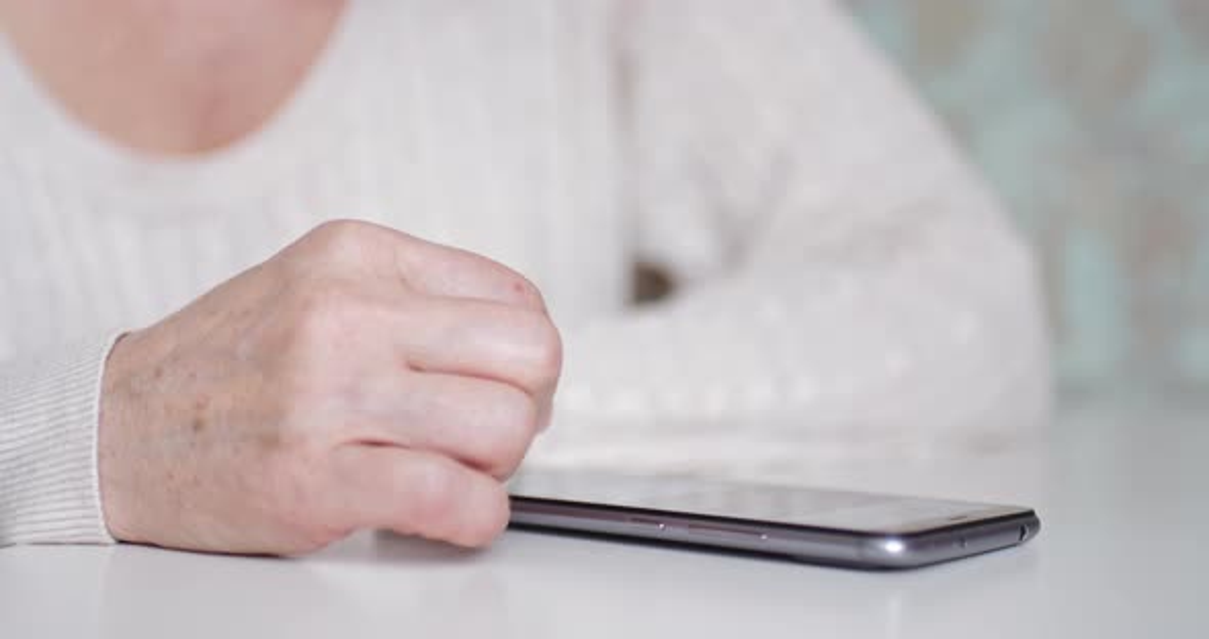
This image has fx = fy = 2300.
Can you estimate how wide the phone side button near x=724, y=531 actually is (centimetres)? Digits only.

0.2

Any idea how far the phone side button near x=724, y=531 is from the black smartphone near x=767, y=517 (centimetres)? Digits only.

1.0

